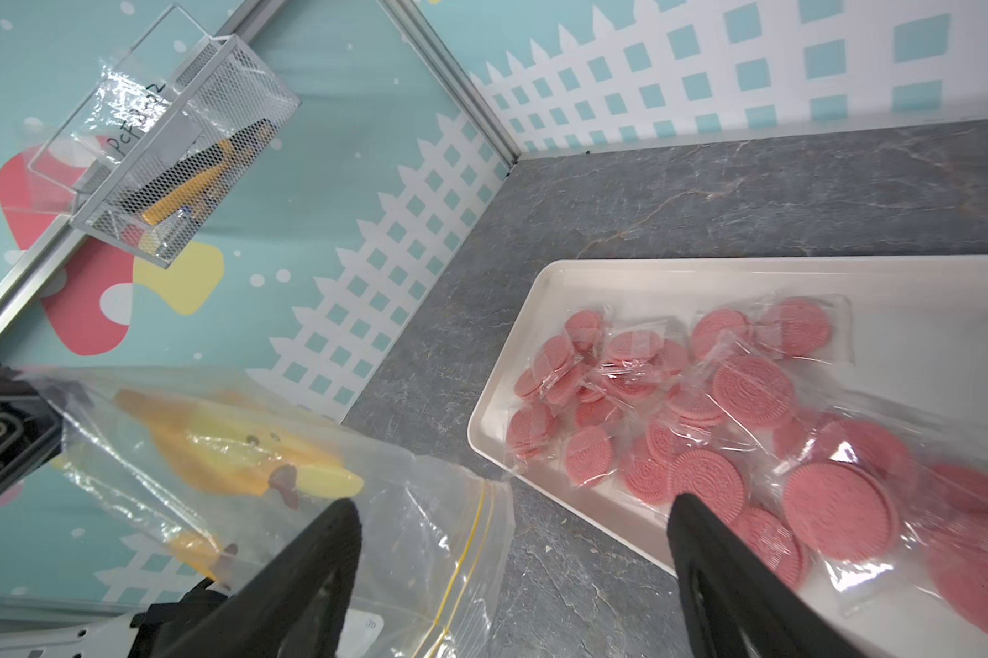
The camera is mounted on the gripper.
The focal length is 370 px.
tcp to the white tray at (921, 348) along the approach axis, how far
No need to be exact. Answer: 134 mm
How far left or right of the fingertips is the white tray? No need to be exact. Answer: Right 251 mm
